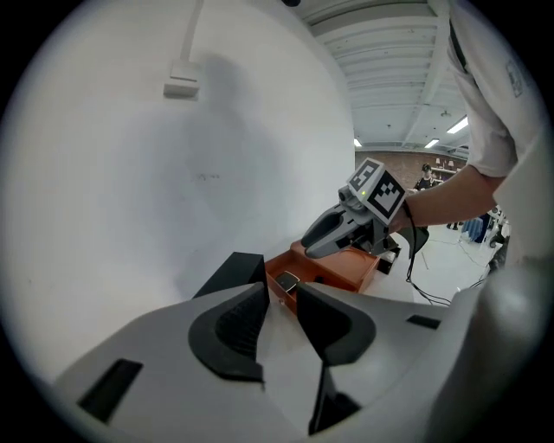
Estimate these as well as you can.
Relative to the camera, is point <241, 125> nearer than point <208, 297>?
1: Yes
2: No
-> 2
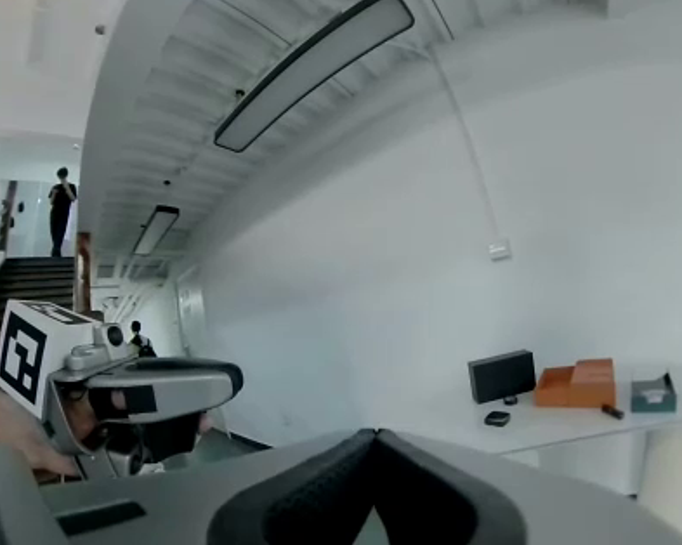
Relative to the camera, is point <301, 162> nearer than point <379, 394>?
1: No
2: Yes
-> 1
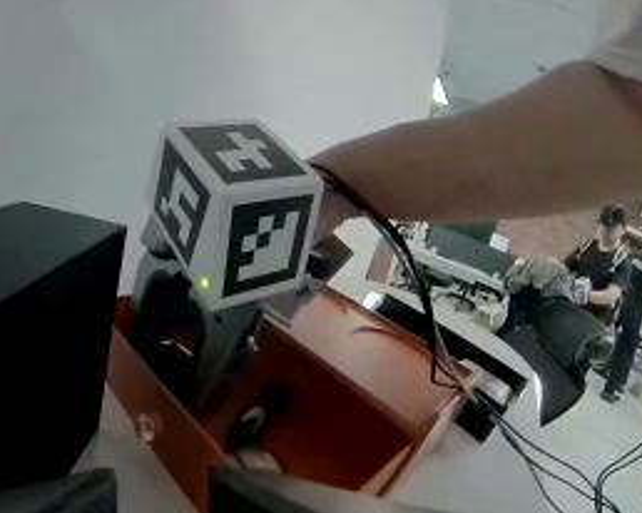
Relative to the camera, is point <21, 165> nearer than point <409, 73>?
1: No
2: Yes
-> 2
